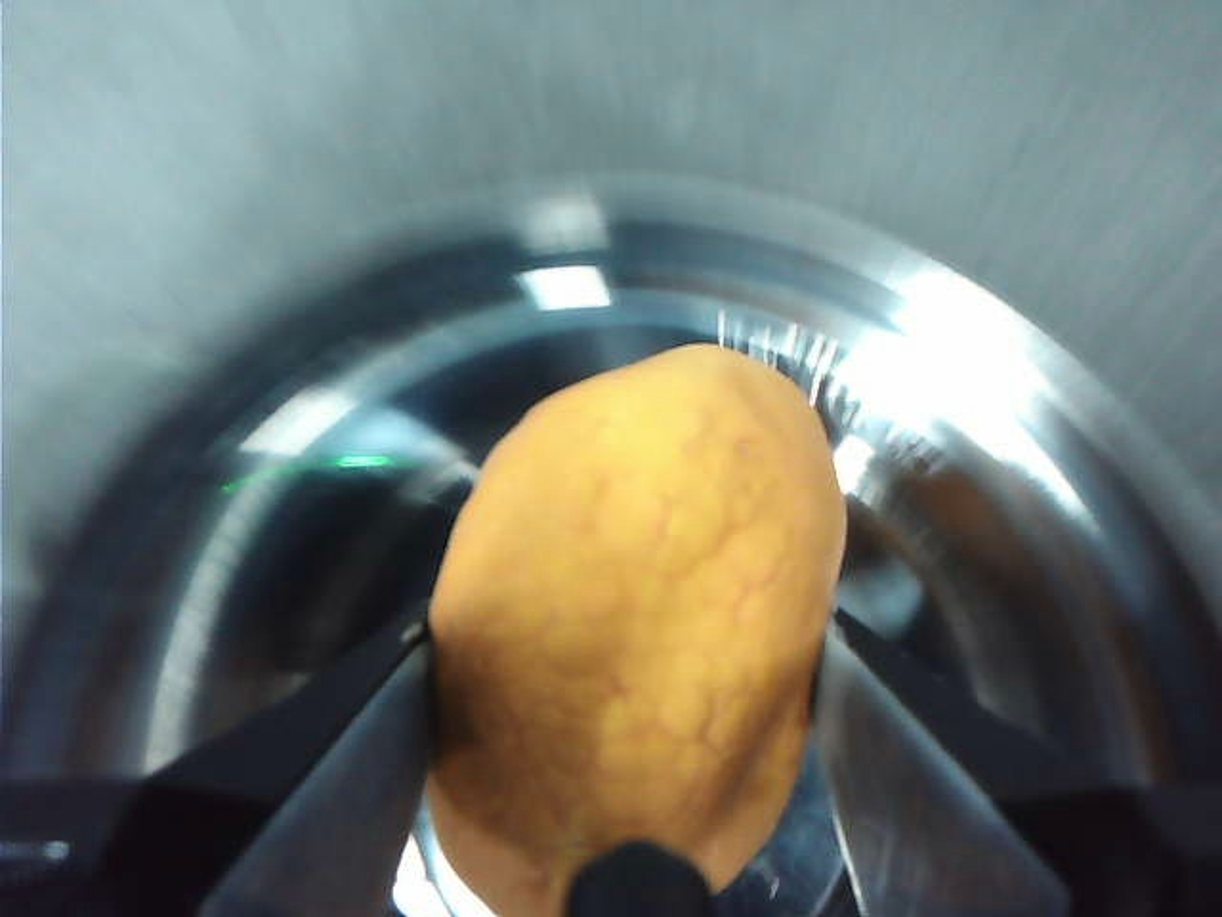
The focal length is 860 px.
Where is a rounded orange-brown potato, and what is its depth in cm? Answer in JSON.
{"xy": [642, 562], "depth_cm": 9.7}
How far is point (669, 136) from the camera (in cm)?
33.6
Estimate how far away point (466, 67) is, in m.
0.359
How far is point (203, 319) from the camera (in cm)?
34.4
